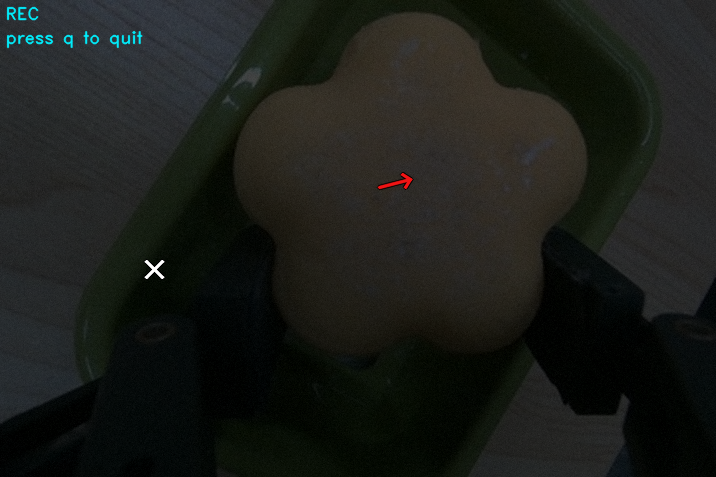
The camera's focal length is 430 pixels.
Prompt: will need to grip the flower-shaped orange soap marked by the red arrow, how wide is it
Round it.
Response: about 6 centimeters

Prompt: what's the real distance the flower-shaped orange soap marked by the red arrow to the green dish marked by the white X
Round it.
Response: about 5 centimeters

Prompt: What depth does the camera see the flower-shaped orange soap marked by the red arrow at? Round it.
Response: about 7 centimeters

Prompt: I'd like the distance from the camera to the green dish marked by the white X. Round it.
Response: about 9 centimeters

